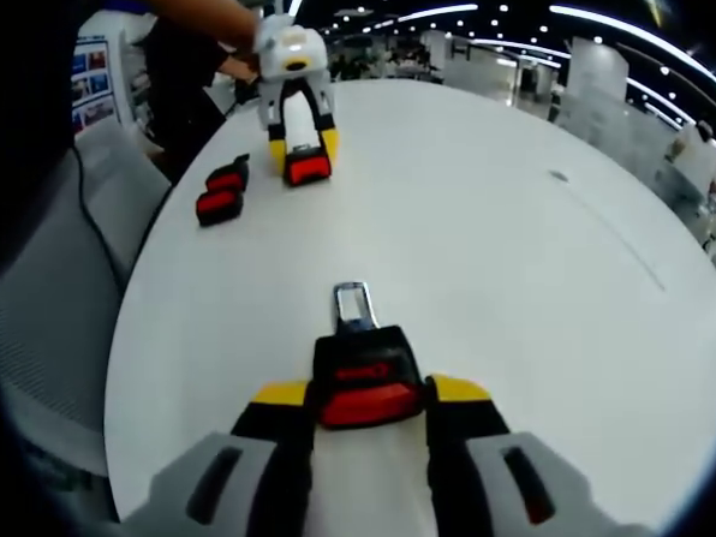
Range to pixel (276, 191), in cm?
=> 28.7 cm
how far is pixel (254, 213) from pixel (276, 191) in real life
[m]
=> 0.047 m
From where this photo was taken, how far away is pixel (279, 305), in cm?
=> 17.5 cm
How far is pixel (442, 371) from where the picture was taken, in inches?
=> 5.4 in
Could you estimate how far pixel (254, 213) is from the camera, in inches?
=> 10.2 in
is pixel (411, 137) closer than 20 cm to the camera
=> no
